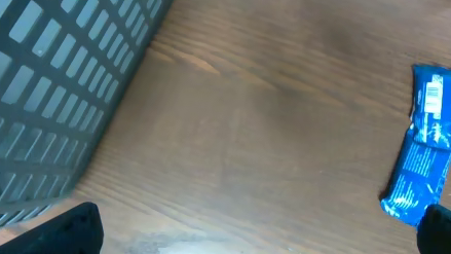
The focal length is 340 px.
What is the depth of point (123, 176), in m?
0.39
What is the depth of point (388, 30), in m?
0.44
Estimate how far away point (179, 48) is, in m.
0.43
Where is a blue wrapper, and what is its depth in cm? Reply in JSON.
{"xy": [427, 146], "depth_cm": 37.6}
